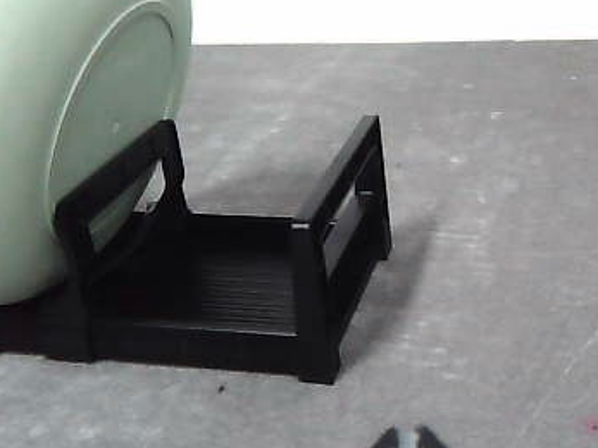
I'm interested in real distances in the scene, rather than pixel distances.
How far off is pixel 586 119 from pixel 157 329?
35.6cm

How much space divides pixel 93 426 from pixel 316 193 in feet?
0.443

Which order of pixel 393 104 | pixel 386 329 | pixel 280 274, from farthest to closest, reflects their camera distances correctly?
1. pixel 393 104
2. pixel 280 274
3. pixel 386 329

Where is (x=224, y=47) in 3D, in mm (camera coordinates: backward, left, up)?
(-827, 72, 177)

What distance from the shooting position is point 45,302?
37.5 centimetres

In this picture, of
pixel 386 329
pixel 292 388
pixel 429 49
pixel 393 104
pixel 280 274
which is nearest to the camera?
pixel 292 388

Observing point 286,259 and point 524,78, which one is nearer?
point 286,259

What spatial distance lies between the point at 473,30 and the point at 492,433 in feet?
1.793

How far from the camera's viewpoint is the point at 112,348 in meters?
0.372

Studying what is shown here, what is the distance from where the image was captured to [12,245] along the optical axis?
337 mm

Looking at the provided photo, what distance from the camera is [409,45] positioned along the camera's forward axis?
2.511 feet

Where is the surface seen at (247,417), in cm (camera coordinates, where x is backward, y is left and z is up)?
(-32.5, 2.2, -8.1)

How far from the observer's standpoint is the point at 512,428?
292mm

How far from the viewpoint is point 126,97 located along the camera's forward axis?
0.372 metres

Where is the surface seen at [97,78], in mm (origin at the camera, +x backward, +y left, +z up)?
(-338, 80, 58)

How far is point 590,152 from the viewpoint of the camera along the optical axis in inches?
19.85

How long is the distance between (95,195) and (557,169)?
283 mm

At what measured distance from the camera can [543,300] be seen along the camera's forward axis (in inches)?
14.35

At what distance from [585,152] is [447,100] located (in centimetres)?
14.6

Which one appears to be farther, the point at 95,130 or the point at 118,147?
the point at 118,147

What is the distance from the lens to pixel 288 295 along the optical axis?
1.291 feet

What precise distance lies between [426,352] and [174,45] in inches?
7.52

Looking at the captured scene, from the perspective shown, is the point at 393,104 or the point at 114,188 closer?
the point at 114,188
